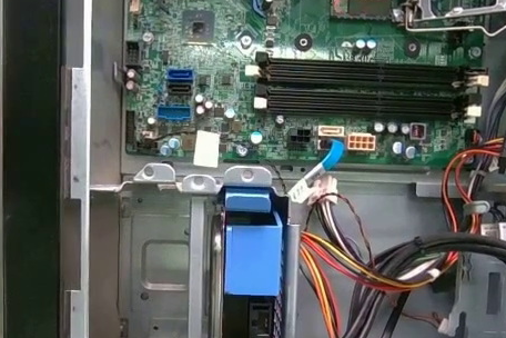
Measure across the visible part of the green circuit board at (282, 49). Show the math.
Physical size ≈ 24.4 cm
Edges: (127, 45), (481, 55)
Apparent size = √((481 - 127)² + (55 - 45)²) = 354 px
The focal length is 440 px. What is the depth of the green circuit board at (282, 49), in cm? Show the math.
Depth = focal length × physical size / apparent size = 440 × 24.4 / 354 = 30.3 cm
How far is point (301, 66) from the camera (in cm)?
29.7
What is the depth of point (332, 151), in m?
0.26
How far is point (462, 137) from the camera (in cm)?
30.9
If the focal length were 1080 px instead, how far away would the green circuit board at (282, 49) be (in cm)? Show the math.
Depth = focal length × physical size / apparent size = 1080 × 24.4 / 354 = 74.4 cm
